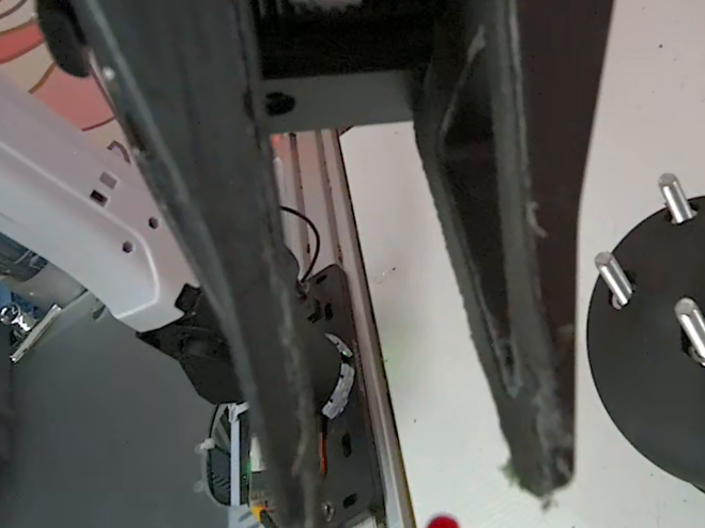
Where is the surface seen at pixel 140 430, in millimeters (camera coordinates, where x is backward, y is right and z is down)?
(-627, -167, 124)

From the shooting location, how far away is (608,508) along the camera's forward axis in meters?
0.358

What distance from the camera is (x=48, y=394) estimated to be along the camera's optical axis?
0.742m

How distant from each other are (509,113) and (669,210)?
211mm

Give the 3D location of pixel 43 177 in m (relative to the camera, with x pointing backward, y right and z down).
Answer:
(-0.376, -0.149, -0.041)

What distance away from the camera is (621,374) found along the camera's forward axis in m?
0.289

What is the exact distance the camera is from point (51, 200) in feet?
1.245

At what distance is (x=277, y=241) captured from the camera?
10.3cm

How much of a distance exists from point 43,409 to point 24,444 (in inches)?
1.25

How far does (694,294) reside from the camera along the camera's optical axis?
0.263 m

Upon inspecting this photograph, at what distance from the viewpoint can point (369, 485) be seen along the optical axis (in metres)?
0.445

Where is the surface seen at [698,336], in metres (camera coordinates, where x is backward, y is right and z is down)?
(-0.256, 0.129, 0.025)

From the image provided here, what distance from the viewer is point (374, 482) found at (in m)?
0.446

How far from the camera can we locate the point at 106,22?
0.304ft
